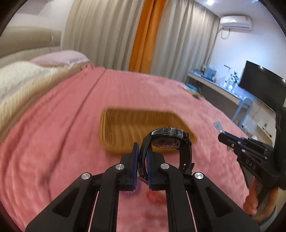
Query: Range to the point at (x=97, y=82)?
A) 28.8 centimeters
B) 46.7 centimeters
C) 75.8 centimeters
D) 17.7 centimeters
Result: C) 75.8 centimeters
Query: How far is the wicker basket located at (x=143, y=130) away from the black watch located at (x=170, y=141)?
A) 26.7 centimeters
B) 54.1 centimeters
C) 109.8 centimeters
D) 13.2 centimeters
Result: A) 26.7 centimeters
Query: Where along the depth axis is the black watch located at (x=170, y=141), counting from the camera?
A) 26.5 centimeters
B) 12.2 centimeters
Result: B) 12.2 centimeters
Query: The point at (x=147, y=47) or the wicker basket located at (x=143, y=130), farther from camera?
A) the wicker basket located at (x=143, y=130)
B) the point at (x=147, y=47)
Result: B) the point at (x=147, y=47)
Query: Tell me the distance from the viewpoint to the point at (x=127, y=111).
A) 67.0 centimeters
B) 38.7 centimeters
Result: B) 38.7 centimeters
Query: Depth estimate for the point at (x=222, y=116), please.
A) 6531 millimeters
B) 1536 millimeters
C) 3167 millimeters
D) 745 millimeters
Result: D) 745 millimeters
